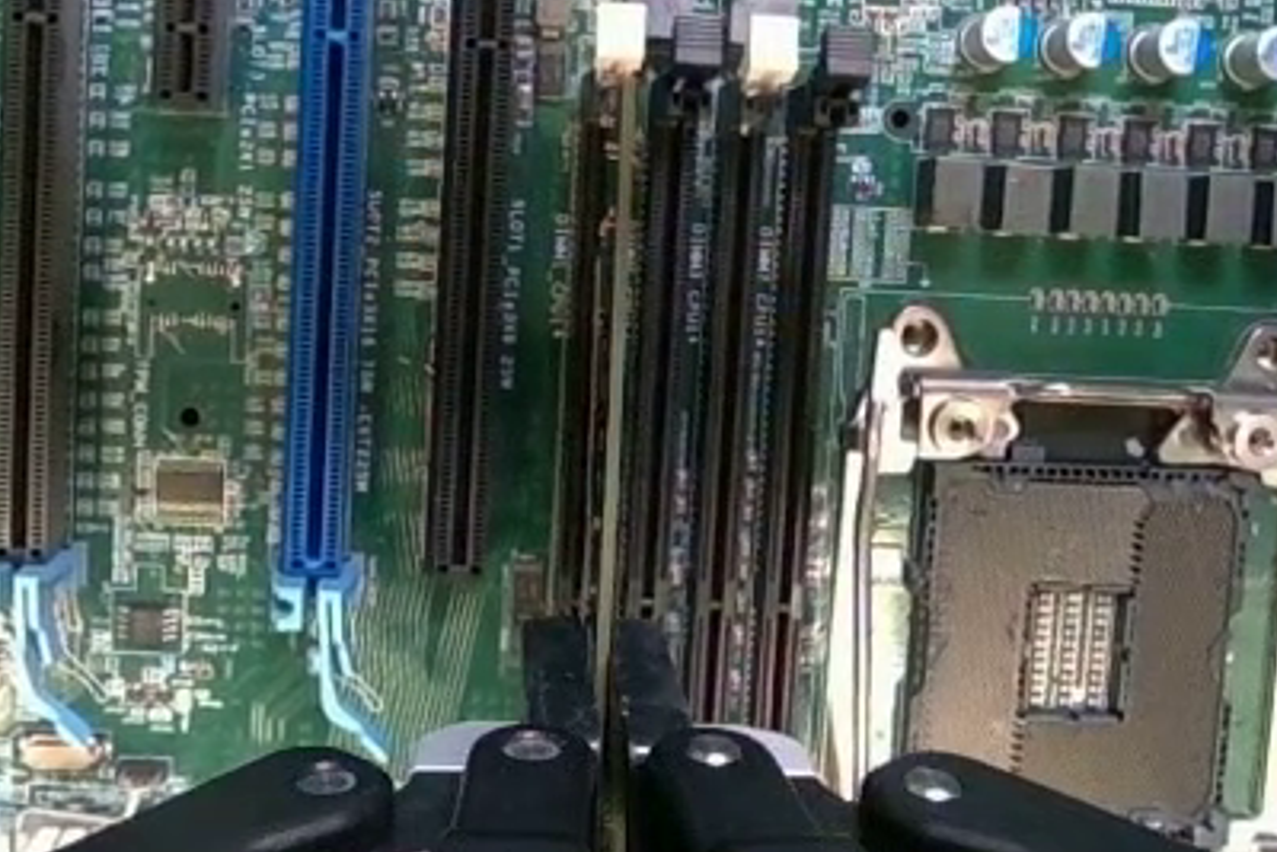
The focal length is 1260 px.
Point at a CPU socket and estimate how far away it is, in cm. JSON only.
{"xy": [1071, 623], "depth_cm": 19.2}
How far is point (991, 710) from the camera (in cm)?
19.1
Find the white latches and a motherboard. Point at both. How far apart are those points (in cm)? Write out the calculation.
White latches: pixel (624, 33), depth: about 16.7 cm
Motherboard: pixel (212, 349), depth: about 18.3 cm
Difference across the image: about 7.2 cm
Depth difference = 18.3 - 16.7 = 1.6 cm
Distance = sqrt(difference across the image^2 + depth difference^2) = sqrt(7.2^2 + 1.6^2) = 7.4 cm
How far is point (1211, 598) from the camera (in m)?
0.19
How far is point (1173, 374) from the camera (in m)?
0.19
